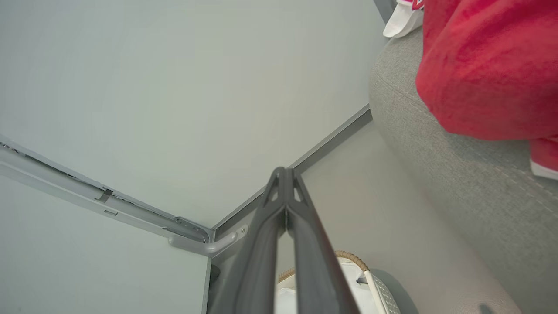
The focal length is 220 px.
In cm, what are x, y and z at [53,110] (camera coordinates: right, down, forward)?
(-60.0, -12.4, 54.0)

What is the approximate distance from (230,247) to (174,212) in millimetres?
261

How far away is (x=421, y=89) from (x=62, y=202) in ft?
2.756

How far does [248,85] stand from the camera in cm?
59.0

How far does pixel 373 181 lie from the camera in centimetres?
59.7

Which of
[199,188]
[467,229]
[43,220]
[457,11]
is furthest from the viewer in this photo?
[199,188]

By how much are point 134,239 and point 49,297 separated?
9.13 inches

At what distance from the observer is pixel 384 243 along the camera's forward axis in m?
0.490

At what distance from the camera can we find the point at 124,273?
0.577 meters

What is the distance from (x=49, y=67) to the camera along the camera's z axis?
1.575ft

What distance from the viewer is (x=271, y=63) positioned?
0.562 metres

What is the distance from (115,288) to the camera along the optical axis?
0.545 meters

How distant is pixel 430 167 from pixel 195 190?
0.741 metres

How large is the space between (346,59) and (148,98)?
55.1 centimetres

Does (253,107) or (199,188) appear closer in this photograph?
(253,107)

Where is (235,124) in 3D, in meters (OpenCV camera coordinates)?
(-0.132, -0.097, 0.653)

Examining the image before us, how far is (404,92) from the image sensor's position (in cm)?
26.0

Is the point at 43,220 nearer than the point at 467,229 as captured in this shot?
No

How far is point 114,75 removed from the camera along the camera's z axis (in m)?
0.521

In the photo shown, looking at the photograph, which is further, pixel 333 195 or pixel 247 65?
pixel 333 195

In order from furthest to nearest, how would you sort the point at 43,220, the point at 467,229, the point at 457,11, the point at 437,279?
1. the point at 43,220
2. the point at 437,279
3. the point at 467,229
4. the point at 457,11

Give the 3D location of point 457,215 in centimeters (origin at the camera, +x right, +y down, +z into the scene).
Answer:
(19.4, 6.4, 22.5)

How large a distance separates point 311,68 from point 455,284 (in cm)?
56.6
